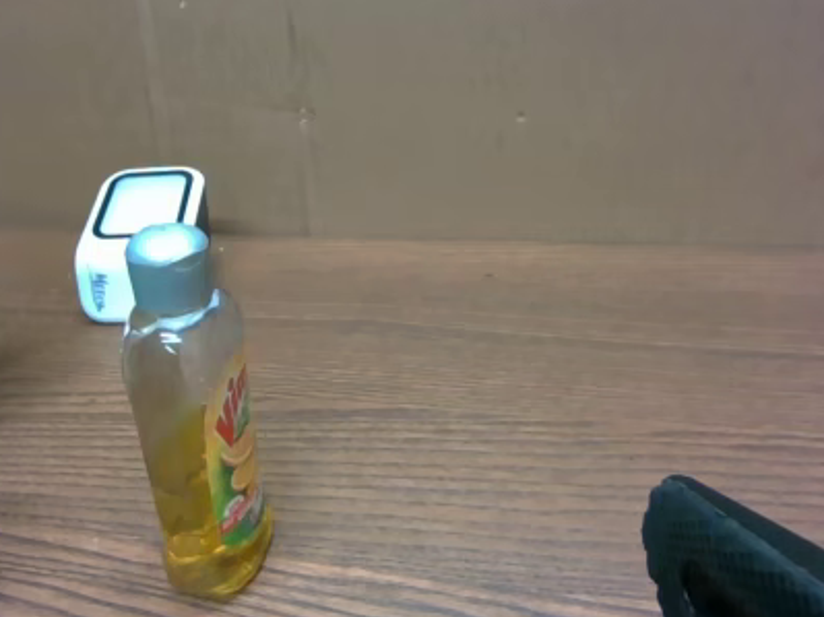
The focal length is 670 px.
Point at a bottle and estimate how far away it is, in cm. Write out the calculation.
Location: (182, 345)
Endpoints: (134, 420), (248, 402)
Apparent size = √((248 − 134)² + (420 − 402)²) = 115 px
Physical size ≈ 4.5 cm
Depth = focal length × physical size ÷ apparent size = 670 × 4.5 ÷ 115 = 26.2 cm
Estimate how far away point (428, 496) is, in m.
0.34
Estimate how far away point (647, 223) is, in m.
0.58
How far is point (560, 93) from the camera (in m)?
0.55
